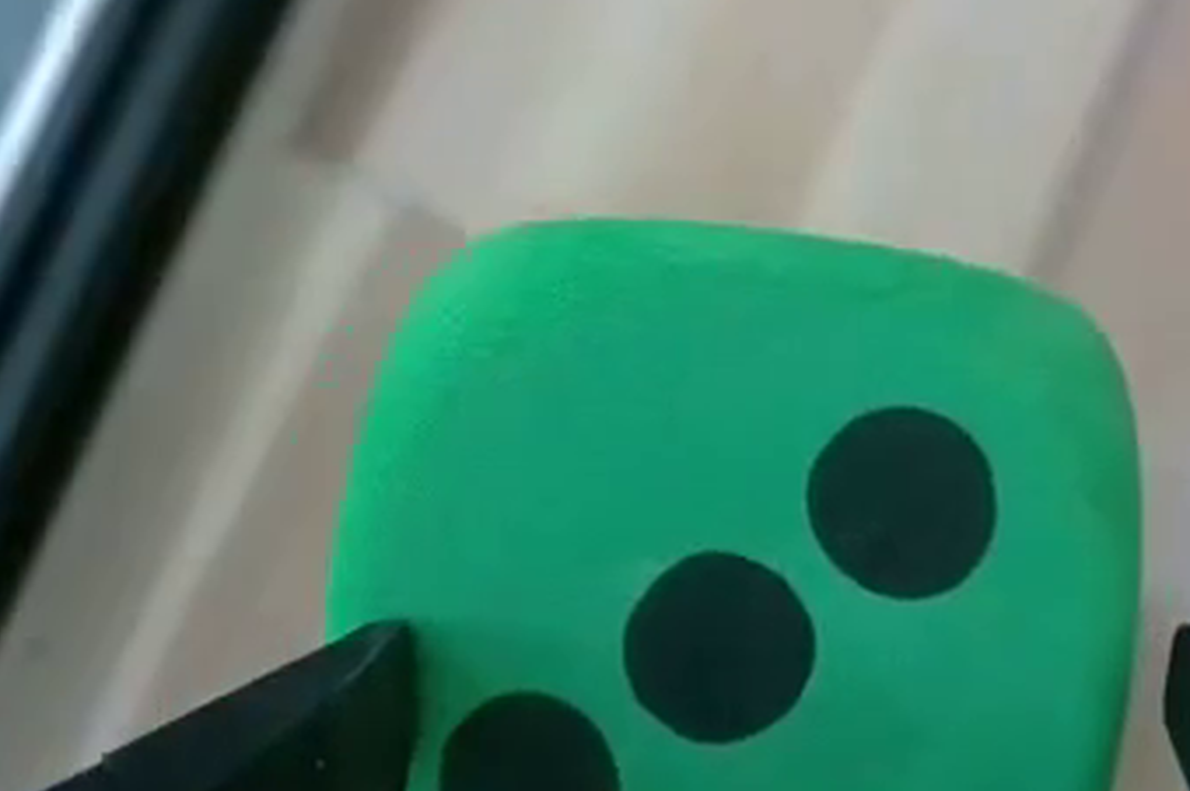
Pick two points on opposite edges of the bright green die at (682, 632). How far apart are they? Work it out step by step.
Physical size: about 7.5 cm
Opposite edges: (334, 587), (1125, 691)
Size in the image = sqrt((1125 - 334)^2 + (691 - 587)^2) = 798 px
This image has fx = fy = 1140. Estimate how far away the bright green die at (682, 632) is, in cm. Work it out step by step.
Depth = focal length * physical size / size in the image = 1140 * 7.5 / 798 = 10.7 cm
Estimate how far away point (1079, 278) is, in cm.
17.5
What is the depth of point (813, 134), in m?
0.18
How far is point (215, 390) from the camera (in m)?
0.18
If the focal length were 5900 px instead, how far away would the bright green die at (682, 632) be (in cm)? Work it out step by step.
Depth = focal length * physical size / size in the image = 5900 * 7.5 / 798 = 55.5 cm
